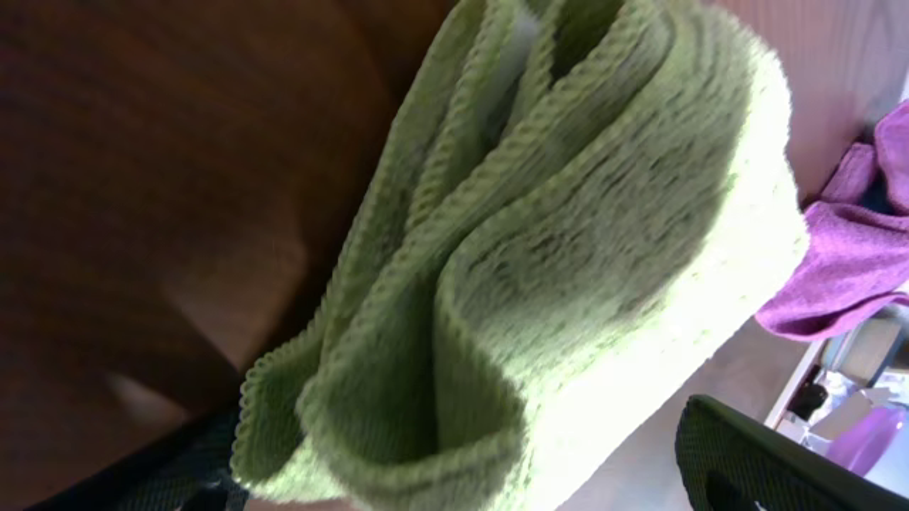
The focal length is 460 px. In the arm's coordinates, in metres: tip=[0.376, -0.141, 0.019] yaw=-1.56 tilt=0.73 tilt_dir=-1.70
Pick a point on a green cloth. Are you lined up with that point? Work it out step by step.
Green cloth: at (575, 239)
Where the gripper would land if it went straight down: (373, 344)
Error right in the picture ≈ 0.020 m
Error up in the picture ≈ 0.039 m
Picture right, in the arm's axes = (cos(yaw), sin(yaw)) = (cos(-1.56), sin(-1.56)) = (0.011, -1.000)
Picture up, in the arm's axes = (-sin(yaw), cos(yaw)) = (1.000, 0.011)
Move = error right × picture right + error up × picture up = 0.020 × (0.011, -1.000) + 0.039 × (1.000, 0.011) = (0.039, -0.020) m
Target = tip + move = (0.376, -0.141) + (0.039, -0.020) = (0.415, -0.161) m
Length of the move = √(0.039² + (-0.020)²) = 0.044 m
Lined up (within 0.02 m)? 0.044 ≥ 0.02, so no
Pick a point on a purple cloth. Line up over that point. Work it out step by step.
Purple cloth: at (850, 274)
Where the gripper would land if it went straight down: (373, 344)
Error right in the picture ≈ 0.422 m
Error up in the picture ≈ -0.135 m, ignoring height (the point only appears above the landing spot because of the viewpoint)
Picture right, in the arm's axes = (cos(yaw), sin(yaw)) = (cos(-1.56), sin(-1.56)) = (0.011, -1.000)
Picture up, in the arm's axes = (-sin(yaw), cos(yaw)) = (1.000, 0.011)
Move = error right × picture right + error up × picture up = 0.422 × (0.011, -1.000) + (-0.135) × (1.000, 0.011) = (-0.130, -0.423) m
Target = tip + move = (0.376, -0.141) + (-0.130, -0.423) = (0.246, -0.564) m
Length of the move = √((-0.130)² + (-0.423)²) = 0.443 m
Lined up to begin with (within 0.02 m)? 0.443 ≥ 0.02, so no
